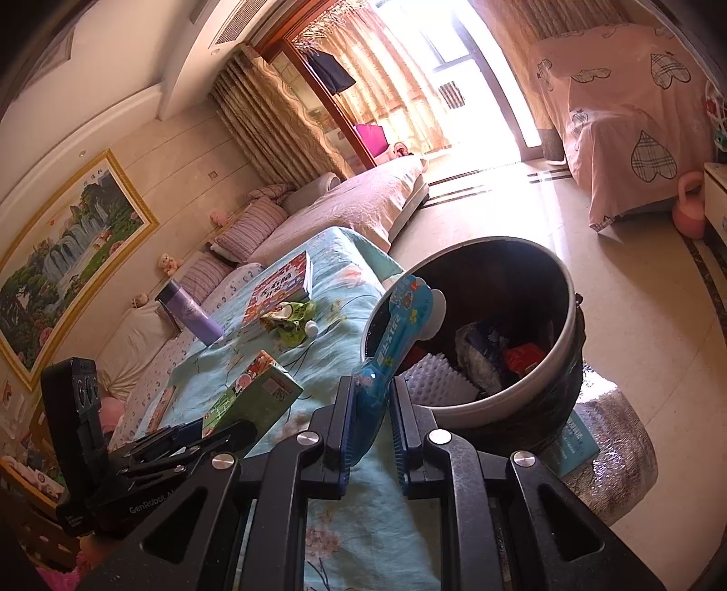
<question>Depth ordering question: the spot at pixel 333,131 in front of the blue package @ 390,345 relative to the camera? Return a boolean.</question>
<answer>false</answer>
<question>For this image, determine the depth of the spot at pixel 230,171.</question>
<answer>Estimated at 253 centimetres.</answer>
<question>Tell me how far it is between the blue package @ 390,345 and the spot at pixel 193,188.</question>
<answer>About 306 centimetres, straight-line.</answer>
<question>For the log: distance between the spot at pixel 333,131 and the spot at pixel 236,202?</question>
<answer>It comes to 127 centimetres.</answer>
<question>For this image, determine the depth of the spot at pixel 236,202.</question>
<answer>Looks like 261 centimetres.</answer>
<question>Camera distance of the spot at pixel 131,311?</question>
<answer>Maybe 171 centimetres.</answer>
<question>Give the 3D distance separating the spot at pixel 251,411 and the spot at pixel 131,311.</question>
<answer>Just about 245 centimetres.</answer>
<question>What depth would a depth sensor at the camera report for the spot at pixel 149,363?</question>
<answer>The depth is 172 centimetres.</answer>
